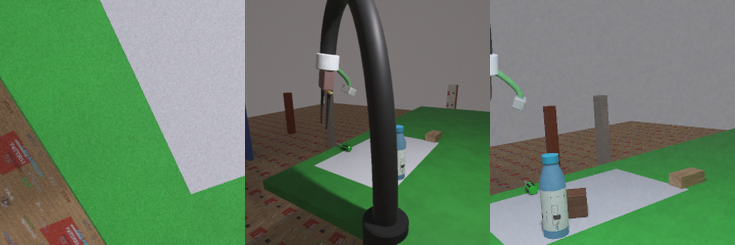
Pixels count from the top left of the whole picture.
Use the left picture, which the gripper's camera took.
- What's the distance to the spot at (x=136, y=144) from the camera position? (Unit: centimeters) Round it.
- approx. 25 centimeters
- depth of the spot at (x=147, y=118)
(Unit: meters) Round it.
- approx. 0.24 meters
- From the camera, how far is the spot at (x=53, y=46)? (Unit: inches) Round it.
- approx. 9 inches
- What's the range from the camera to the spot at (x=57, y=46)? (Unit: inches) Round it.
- approx. 9 inches
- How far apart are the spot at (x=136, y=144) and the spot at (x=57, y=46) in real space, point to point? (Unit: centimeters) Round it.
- approx. 6 centimeters
